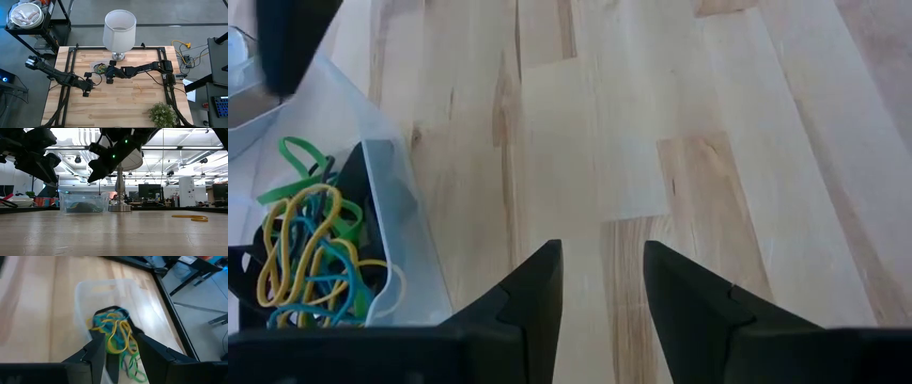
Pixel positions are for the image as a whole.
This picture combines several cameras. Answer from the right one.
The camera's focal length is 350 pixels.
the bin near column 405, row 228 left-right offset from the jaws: left by 12.4 centimetres
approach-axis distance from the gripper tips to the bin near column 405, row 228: 11.4 centimetres
